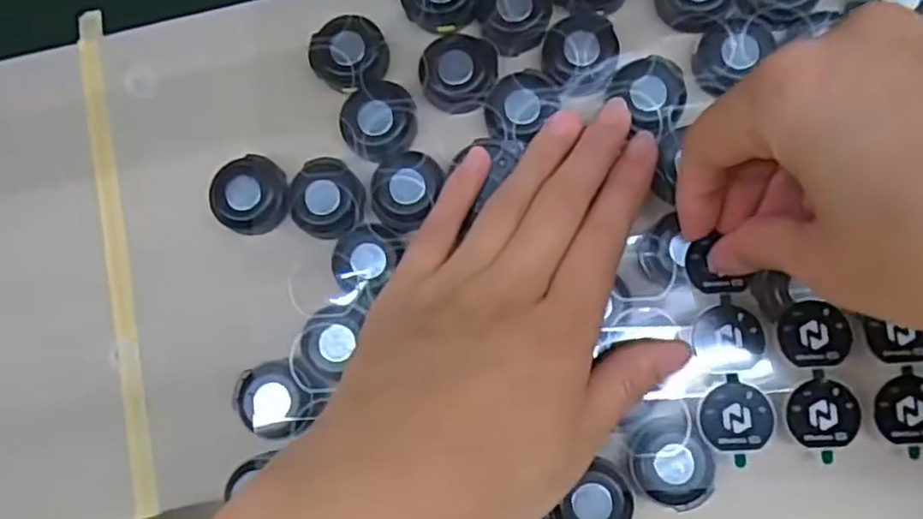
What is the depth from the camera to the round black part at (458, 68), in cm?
26.9
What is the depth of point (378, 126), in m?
0.262
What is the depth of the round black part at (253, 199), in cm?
26.6
